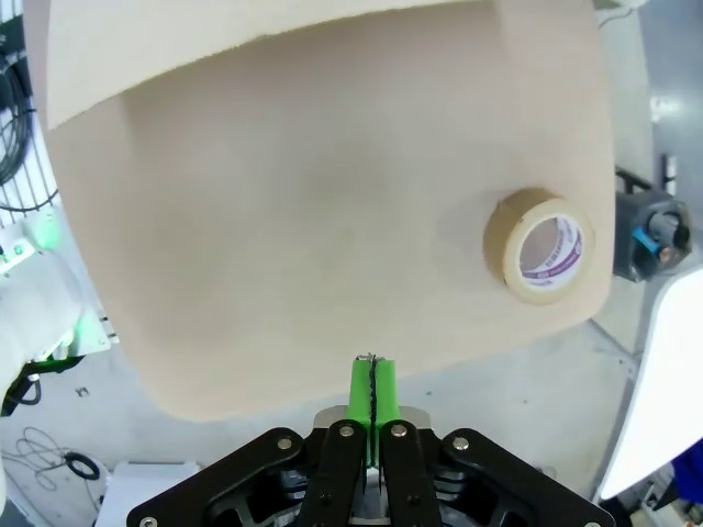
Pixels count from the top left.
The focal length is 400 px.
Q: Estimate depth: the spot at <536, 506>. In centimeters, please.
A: I'd estimate 7.2cm.
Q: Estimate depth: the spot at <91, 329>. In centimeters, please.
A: I'd estimate 53.4cm.
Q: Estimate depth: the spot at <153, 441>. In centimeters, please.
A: I'd estimate 156.9cm.
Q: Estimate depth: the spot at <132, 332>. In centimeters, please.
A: I'd estimate 39.5cm.
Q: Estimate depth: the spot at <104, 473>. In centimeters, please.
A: I'd estimate 163.9cm.
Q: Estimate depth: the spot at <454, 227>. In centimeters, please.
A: I'd estimate 39.4cm.
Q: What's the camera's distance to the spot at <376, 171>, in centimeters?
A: The spot at <376, 171> sits about 36.3cm away.
